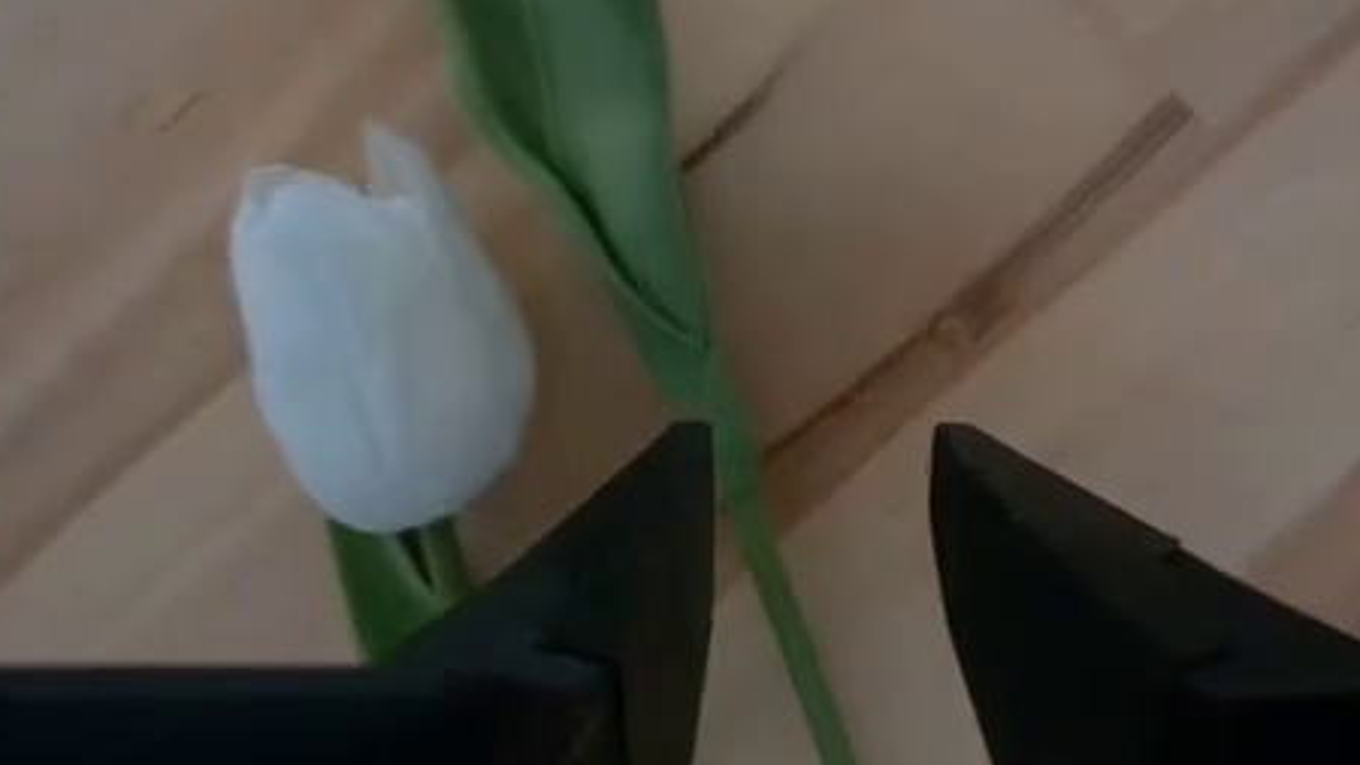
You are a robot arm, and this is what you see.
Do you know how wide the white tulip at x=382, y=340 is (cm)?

3.3 centimetres

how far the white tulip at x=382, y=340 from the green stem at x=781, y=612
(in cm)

6.4 centimetres

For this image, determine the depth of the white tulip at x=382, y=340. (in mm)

118 millimetres

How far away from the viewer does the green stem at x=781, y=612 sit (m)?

0.134 metres

